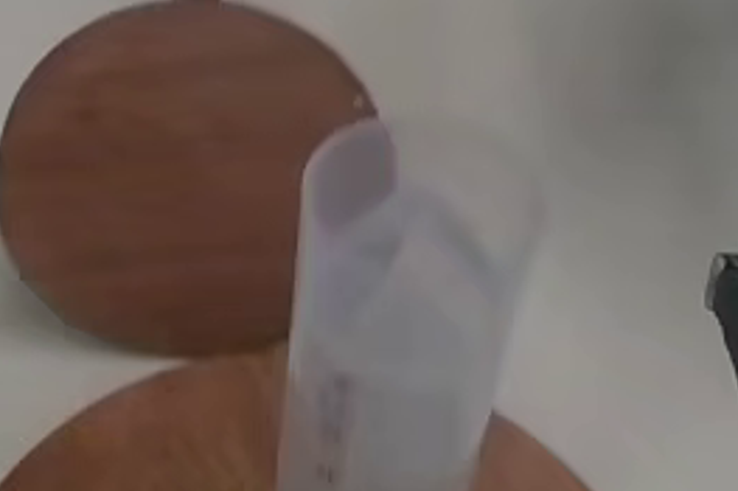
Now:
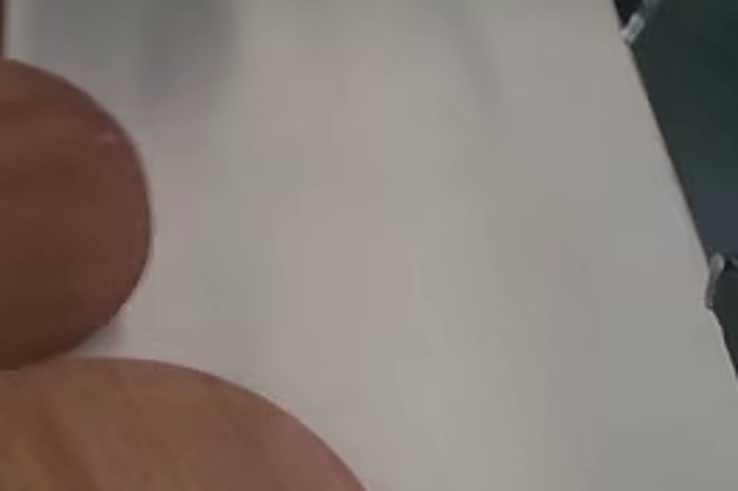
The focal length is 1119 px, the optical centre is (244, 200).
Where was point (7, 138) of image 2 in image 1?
[246, 93]
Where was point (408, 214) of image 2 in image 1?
[650, 232]
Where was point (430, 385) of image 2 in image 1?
[684, 419]
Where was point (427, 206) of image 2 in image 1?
[672, 225]
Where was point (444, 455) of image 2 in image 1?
out of view
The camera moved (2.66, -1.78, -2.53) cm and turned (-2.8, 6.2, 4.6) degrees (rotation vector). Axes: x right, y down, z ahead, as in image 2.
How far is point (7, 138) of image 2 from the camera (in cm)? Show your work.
Same point in image 1: (246, 93)
Lens distortion: small
Corrected for the turn = (246, 93) rotated by (2.8, -6.2, -4.6) degrees = (113, 42)
Parallax in x = 113 − 7 = 106 px
Pixels from centre = 113 − 244 = -131 px
Depth = (focal length × move right − pixels from centre × move ahead) ÷ parallax = (1119 × 2.66 − (-131) × (-2.53)) ÷ 106 = (2976.54 − 331.43) ÷ 106 = 2645.11 ÷ 106 = 25.0 cm
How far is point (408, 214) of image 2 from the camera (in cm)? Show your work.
Same point in image 1: (650, 232)
Lens distortion: small
Corrected for the turn = (650, 232) rotated by (2.8, -6.2, -4.6) degrees = (517, 150)
Parallax in x = 517 − 408 = 109 px
Pixels from centre = 517 − 244 = 273 px
Depth = (focal length × move right − pixels from centre × move ahead) ÷ parallax = (1119 × 2.66 − 273 × (-2.53)) ÷ 109 = (2976.54 − (-690.69)) ÷ 109 = 3667.23 ÷ 109 = 33.6 cm
